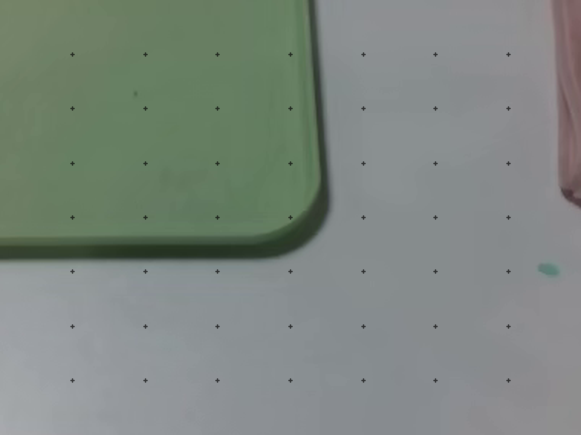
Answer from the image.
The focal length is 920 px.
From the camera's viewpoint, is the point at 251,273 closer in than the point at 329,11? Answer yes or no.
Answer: Yes.
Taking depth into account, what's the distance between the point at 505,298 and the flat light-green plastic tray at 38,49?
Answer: 25.0cm.
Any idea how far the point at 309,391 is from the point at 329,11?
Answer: 20.6cm.
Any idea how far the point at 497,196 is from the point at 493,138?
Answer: 3.3cm.
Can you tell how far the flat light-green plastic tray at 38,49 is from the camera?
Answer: 45.2cm.
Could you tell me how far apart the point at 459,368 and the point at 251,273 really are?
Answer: 9.5cm.
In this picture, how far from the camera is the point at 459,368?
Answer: 38.3cm.
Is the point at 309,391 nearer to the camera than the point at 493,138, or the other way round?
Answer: The point at 309,391.
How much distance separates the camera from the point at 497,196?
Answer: 42.7cm.
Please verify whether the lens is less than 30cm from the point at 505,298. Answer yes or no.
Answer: No.
